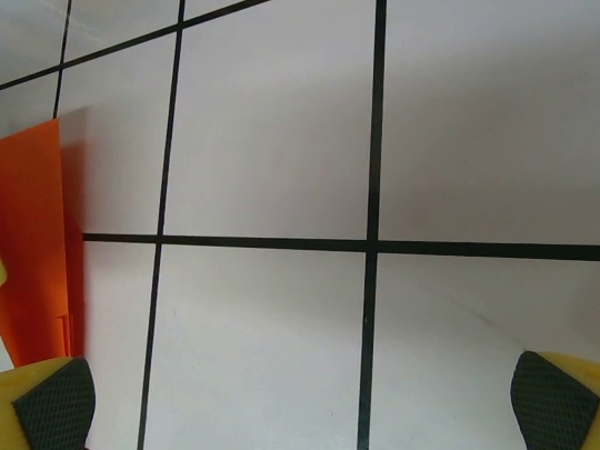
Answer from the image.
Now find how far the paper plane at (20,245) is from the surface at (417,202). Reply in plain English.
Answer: It's about 0.209 meters.
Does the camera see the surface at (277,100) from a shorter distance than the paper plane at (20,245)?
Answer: yes
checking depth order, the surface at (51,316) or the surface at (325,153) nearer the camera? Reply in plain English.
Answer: The nearer one is the surface at (325,153).
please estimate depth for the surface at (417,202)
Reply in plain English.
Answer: Depth: 0.136 meters.
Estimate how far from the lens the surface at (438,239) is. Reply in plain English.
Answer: Approximately 0.131 meters.
